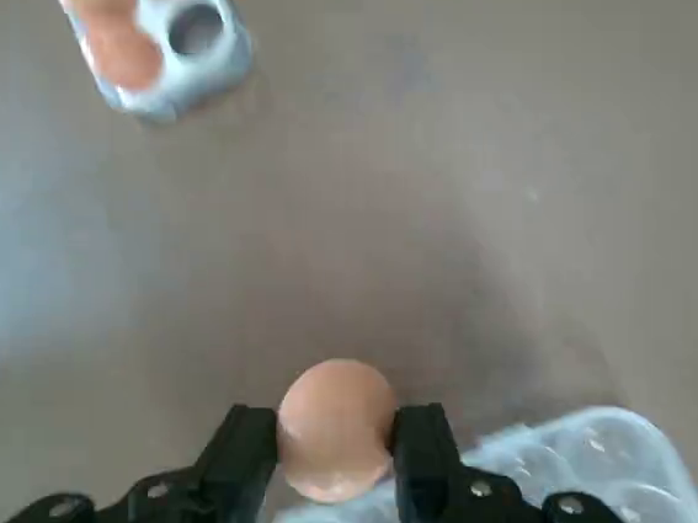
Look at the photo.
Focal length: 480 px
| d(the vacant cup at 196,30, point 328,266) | 18.8 centimeters |
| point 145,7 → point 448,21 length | 19.9 centimeters |
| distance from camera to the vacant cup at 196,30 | 33.7 centimeters |
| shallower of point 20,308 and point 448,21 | Point 448,21 |
